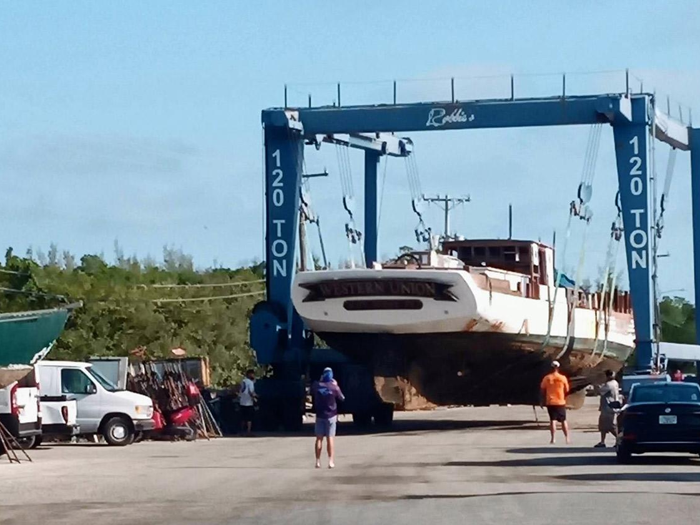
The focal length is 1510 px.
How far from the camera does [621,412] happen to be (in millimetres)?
25290

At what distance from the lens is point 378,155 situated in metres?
51.5

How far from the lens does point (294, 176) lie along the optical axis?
42.9m

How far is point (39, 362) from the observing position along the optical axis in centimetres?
3046

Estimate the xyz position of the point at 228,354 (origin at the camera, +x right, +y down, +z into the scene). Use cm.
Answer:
(-571, 433, 7107)

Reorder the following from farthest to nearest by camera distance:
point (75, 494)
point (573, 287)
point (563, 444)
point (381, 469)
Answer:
1. point (573, 287)
2. point (563, 444)
3. point (381, 469)
4. point (75, 494)

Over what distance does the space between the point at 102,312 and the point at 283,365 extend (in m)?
24.8

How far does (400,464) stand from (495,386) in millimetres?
16506

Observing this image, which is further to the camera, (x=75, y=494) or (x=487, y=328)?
(x=487, y=328)

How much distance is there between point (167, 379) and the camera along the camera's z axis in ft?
122

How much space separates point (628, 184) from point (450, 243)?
559 cm

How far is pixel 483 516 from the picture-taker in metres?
16.0

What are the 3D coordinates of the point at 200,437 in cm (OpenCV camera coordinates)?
(-372, 435, 3741)

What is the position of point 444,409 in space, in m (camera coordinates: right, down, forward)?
(3.96, 6.12, 62.87)

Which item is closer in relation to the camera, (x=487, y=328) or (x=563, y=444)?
(x=563, y=444)

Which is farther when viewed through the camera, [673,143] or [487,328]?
[673,143]

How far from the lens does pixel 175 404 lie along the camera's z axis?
121 ft

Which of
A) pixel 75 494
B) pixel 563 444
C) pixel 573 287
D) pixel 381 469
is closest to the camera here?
pixel 75 494

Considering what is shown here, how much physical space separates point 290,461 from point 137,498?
319 inches

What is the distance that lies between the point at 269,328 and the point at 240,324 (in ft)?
107

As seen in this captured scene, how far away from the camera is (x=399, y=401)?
3937 cm

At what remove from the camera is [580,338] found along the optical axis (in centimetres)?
4424

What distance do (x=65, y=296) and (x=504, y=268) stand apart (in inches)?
1065
